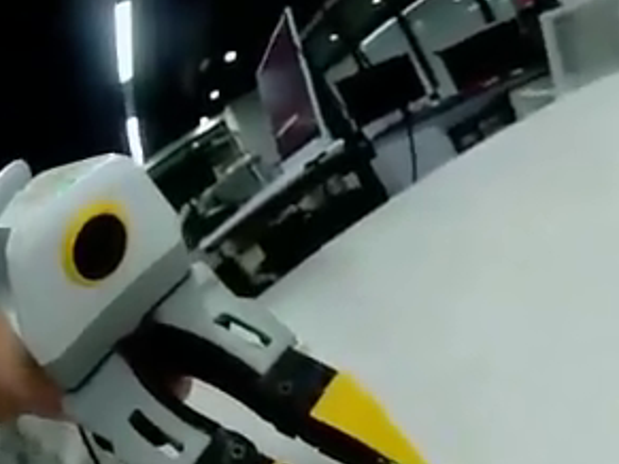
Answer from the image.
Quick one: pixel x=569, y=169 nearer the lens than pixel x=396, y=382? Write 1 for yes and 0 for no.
0
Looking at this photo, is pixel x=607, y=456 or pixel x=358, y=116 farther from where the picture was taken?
Pixel x=358, y=116, by depth.
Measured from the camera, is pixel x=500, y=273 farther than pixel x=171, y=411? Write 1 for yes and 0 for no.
1
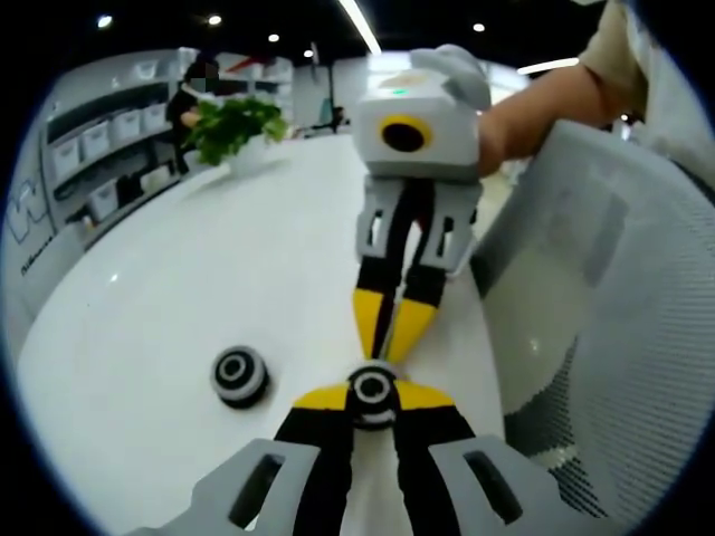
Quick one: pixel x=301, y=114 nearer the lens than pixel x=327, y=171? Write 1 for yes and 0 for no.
0
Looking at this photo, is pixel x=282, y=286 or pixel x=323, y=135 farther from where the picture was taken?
Pixel x=323, y=135, by depth.
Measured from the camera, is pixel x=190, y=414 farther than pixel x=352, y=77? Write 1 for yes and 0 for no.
0
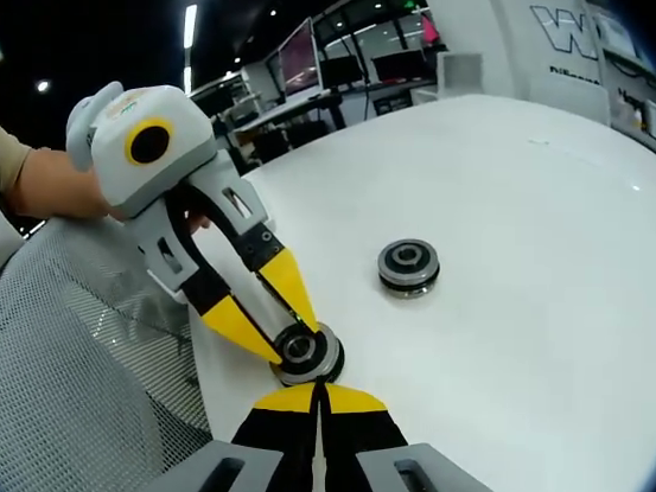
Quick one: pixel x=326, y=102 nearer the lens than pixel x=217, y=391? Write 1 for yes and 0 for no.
0
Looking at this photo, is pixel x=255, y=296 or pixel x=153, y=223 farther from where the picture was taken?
Pixel x=255, y=296, by depth.
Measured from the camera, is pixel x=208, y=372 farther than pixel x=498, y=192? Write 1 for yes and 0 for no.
0
